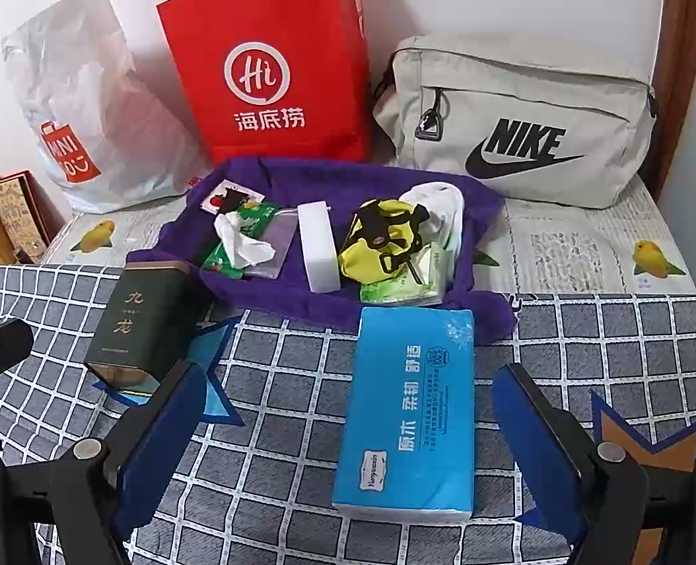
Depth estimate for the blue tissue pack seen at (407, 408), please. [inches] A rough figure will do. 10 inches
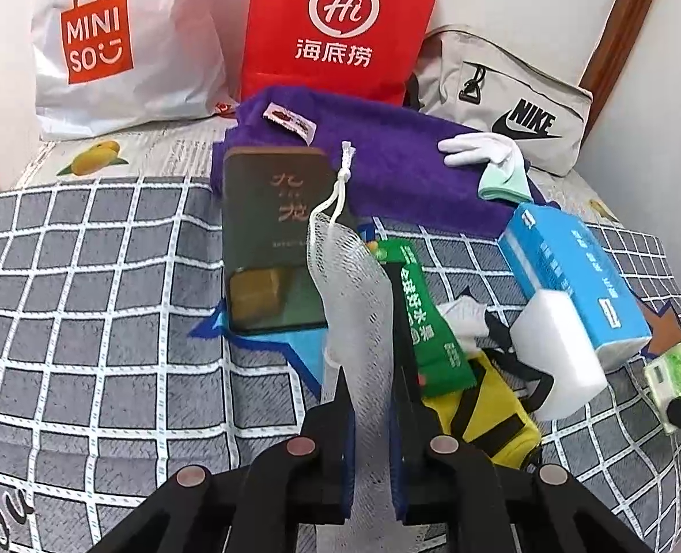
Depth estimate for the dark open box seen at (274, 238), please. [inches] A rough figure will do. 7 inches
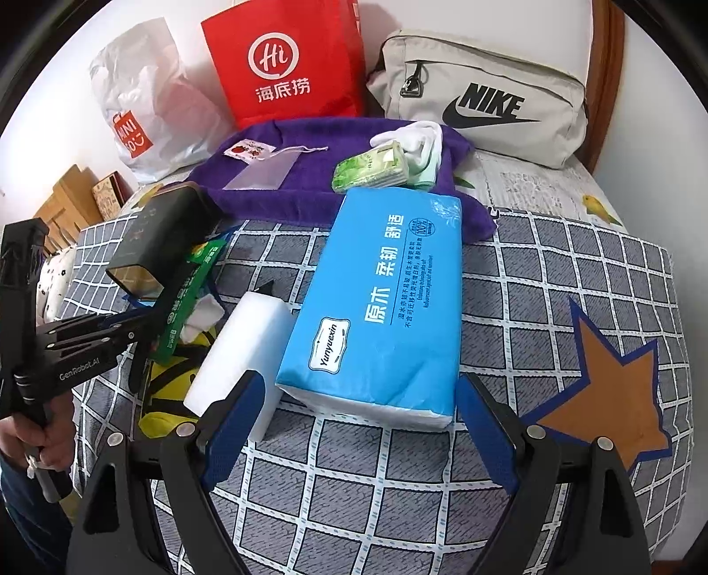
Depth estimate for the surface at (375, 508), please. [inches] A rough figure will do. 5 inches
